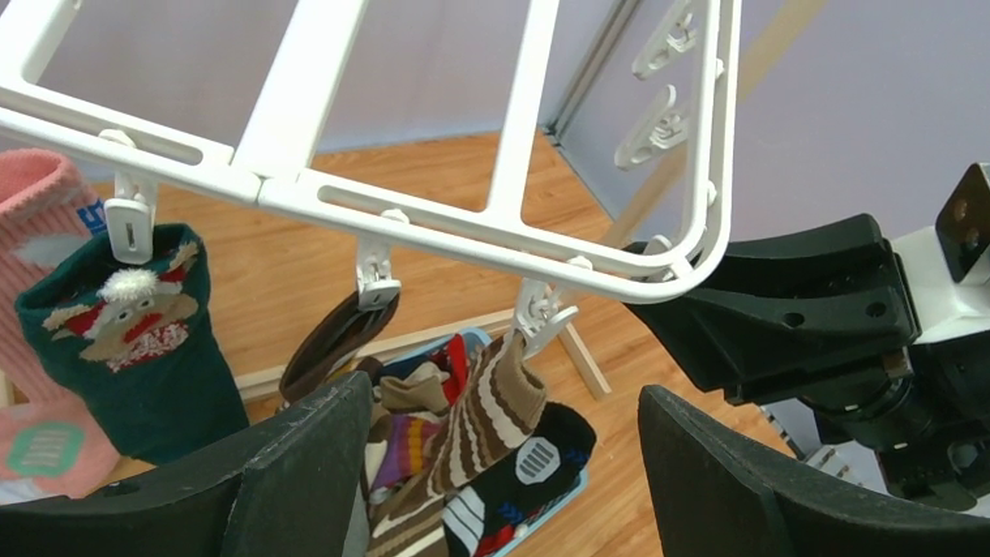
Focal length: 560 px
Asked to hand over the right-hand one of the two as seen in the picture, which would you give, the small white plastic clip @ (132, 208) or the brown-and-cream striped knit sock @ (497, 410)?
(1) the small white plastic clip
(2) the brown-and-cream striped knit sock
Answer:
2
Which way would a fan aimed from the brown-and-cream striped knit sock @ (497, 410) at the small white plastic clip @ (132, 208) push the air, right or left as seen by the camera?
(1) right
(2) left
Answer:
2
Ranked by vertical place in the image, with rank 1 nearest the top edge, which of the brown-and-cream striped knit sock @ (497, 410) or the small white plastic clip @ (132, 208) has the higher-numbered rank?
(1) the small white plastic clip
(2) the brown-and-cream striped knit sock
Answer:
2
